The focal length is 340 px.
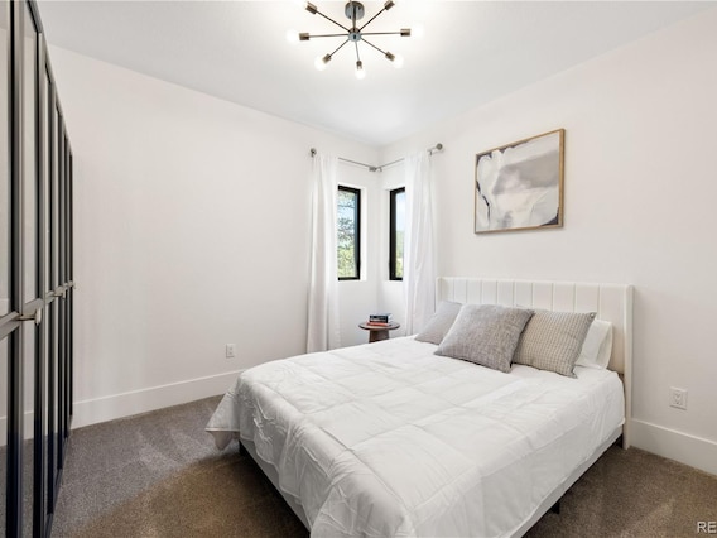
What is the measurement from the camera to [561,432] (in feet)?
4.62

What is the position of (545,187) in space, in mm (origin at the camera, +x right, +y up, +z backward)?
(1425, 616, -2503)

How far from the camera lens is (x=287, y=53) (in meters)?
2.34

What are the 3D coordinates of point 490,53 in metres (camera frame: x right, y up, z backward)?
(0.90, 1.45, -2.25)

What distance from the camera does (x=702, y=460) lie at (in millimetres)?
1830

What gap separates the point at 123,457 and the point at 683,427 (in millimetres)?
3311

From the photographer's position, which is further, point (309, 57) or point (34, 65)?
point (309, 57)

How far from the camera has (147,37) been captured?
7.37ft

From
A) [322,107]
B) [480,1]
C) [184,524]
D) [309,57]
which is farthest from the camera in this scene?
[322,107]

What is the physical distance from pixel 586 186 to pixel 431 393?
6.04 ft

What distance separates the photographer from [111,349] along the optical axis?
8.61 ft

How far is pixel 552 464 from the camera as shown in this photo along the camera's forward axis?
4.38 feet

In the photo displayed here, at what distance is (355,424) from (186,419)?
5.96 ft

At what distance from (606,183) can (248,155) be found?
9.52 ft

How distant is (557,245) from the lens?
2.47m

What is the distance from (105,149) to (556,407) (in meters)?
3.29

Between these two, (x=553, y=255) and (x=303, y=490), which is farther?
(x=553, y=255)

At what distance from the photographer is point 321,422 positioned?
138 centimetres

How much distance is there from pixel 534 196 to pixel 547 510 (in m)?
2.05

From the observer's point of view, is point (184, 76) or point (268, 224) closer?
point (184, 76)

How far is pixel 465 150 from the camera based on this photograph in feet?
10.2

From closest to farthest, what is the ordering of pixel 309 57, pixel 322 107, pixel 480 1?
1. pixel 480 1
2. pixel 309 57
3. pixel 322 107

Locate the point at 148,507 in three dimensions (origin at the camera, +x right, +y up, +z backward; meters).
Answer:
(-0.99, -1.12, -1.66)
